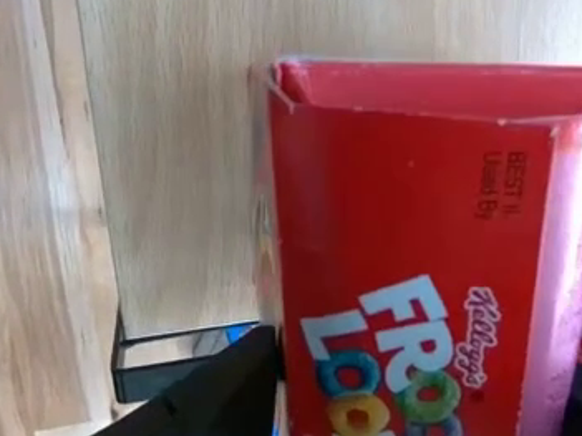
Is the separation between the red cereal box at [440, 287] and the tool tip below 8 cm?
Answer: Yep.
